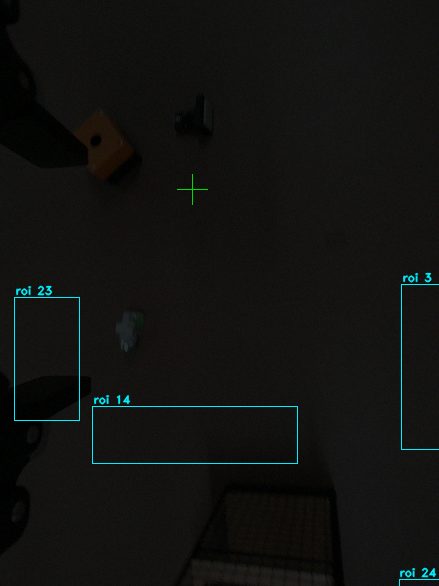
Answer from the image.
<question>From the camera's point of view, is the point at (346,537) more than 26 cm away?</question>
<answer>yes</answer>
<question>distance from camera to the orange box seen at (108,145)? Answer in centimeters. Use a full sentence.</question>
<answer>The orange box seen at (108,145) sits 54.3 cm from the camera.</answer>
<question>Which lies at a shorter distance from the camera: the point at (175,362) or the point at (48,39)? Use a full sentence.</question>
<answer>Depth-wise, of the point at (175,362) and the point at (48,39), the nearer is the point at (175,362).</answer>
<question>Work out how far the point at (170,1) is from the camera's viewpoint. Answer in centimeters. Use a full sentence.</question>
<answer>The z-distance from the camera to the point at (170,1) is 59.3 cm.</answer>
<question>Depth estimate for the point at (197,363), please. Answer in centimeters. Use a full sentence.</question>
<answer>The distance from the camera to the point at (197,363) is 55.5 cm.</answer>
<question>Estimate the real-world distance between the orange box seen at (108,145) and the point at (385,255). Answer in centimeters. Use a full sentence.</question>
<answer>Going straight from the orange box seen at (108,145) to the point at (385,255) covers 43.9 cm.</answer>
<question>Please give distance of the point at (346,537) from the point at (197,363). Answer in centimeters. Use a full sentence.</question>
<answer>The point at (346,537) and the point at (197,363) sit about 31.7 cm from each other.</answer>
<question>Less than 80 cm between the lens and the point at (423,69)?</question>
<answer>yes</answer>
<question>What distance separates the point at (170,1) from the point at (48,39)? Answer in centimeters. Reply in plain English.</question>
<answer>Straight-line distance, the point at (170,1) to the point at (48,39): 25.1 cm.</answer>
